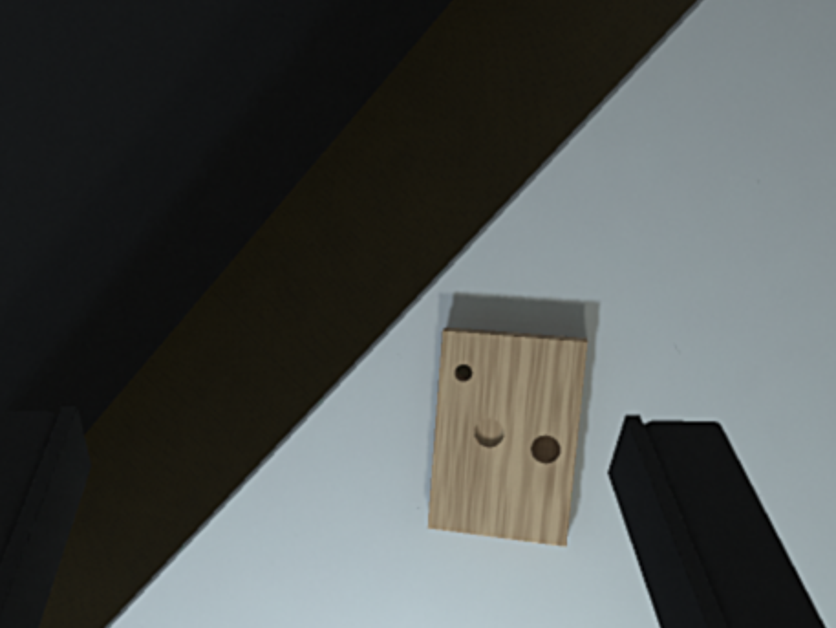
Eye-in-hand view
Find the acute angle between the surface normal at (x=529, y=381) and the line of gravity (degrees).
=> Approx. 0°
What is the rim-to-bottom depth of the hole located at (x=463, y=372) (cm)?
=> Approx. 1.3 cm
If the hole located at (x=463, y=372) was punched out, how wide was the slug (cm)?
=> Approx. 0.8 cm
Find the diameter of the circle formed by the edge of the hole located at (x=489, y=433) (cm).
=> Approx. 1.3 cm
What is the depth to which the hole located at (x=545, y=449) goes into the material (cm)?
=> Approx. 1.0 cm
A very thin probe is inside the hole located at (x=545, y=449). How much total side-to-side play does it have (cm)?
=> Approx. 1.3 cm
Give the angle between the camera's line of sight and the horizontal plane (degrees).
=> Approx. 80°
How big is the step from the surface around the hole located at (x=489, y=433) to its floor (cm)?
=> Approx. 0.3 cm
